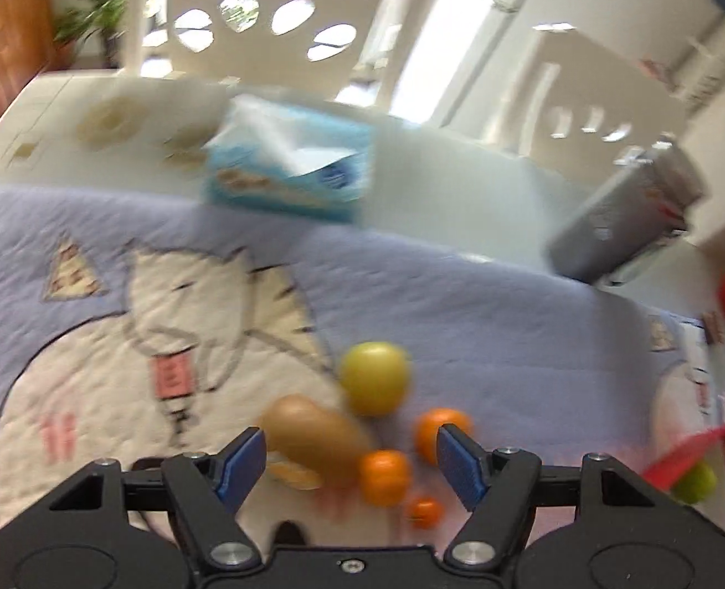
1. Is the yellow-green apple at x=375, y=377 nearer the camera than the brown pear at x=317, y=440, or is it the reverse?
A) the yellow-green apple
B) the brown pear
B) the brown pear
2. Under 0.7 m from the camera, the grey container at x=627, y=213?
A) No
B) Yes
B) Yes
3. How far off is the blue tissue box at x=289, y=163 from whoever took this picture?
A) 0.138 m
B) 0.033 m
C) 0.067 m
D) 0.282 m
D) 0.282 m
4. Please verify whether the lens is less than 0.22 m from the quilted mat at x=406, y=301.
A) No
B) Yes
A) No
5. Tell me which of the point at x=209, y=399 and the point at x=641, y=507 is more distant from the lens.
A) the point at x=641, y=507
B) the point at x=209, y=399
B) the point at x=209, y=399
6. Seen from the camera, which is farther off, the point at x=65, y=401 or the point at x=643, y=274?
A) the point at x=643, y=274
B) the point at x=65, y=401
A) the point at x=643, y=274
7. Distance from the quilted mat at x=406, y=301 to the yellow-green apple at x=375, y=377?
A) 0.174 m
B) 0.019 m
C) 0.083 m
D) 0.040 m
C) 0.083 m
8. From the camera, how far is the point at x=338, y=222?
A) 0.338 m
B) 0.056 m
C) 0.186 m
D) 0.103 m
A) 0.338 m
